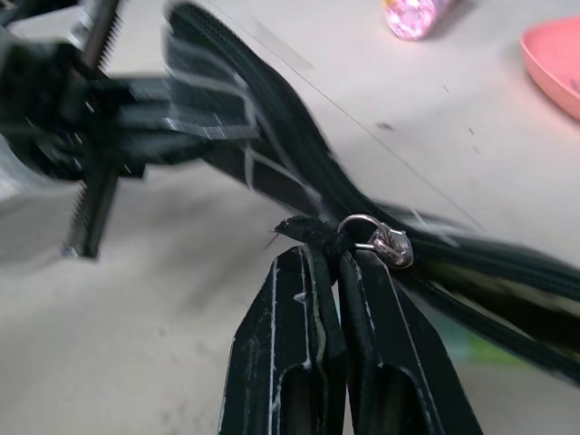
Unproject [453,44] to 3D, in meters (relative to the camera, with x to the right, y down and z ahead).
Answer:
(0.169, -0.175, 0.358)

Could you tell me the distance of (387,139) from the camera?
27.8 cm

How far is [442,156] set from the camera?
0.863ft

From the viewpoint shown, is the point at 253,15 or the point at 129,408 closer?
the point at 129,408

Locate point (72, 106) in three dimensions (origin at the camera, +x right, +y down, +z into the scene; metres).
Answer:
(-0.087, -0.045, 0.144)

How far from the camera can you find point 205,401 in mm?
172

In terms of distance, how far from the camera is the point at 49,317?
0.205 m

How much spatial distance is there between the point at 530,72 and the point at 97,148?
337mm

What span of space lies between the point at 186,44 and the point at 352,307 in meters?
0.084

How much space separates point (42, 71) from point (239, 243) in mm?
133

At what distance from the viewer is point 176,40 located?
0.103 metres

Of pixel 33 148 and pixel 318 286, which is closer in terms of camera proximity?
pixel 318 286

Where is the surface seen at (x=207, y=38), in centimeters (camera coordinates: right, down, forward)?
(-2.1, -4.8, 9.4)

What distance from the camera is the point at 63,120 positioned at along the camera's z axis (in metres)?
0.143

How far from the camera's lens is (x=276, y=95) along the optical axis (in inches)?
3.88

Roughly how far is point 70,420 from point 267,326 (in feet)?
0.543

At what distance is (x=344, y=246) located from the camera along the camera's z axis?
89 mm

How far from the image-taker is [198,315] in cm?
19.9

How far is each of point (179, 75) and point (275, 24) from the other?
0.349 m

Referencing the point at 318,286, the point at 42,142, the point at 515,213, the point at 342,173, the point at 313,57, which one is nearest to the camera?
the point at 318,286

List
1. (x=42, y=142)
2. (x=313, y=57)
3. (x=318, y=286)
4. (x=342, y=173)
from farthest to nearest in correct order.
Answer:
1. (x=313, y=57)
2. (x=42, y=142)
3. (x=342, y=173)
4. (x=318, y=286)

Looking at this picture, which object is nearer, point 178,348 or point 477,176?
point 178,348
